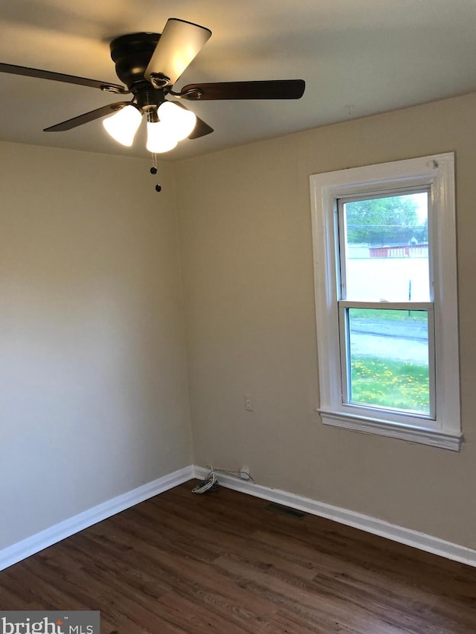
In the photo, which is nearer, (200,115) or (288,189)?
(200,115)

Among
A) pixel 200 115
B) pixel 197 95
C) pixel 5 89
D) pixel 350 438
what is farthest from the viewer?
pixel 350 438

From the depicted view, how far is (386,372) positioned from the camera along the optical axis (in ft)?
10.00

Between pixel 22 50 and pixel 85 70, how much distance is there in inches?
10.2

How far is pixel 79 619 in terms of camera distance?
251 centimetres

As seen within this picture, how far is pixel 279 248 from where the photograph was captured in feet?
10.9

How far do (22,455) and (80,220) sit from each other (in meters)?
1.46

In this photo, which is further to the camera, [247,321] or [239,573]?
[247,321]

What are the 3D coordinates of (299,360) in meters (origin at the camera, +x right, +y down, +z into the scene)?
(0.39, 0.27, 3.34)

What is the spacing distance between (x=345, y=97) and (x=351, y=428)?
1822 mm

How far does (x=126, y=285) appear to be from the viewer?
3.59 metres

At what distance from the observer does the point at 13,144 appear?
299 centimetres

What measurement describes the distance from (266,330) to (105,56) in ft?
6.59

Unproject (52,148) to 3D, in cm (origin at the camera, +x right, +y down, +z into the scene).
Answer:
(-111, -100, 316)

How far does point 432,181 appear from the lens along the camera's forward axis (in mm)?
2688

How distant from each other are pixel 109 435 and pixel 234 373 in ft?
3.09

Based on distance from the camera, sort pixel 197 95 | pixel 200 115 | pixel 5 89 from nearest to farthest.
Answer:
pixel 197 95 < pixel 5 89 < pixel 200 115

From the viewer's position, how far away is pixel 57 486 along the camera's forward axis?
10.7 ft

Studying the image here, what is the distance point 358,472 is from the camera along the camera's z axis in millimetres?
3149

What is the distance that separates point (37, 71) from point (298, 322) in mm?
2146

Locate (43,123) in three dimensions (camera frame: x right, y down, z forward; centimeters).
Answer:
(-96, -95, 261)

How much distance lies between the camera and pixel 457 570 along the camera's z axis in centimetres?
268
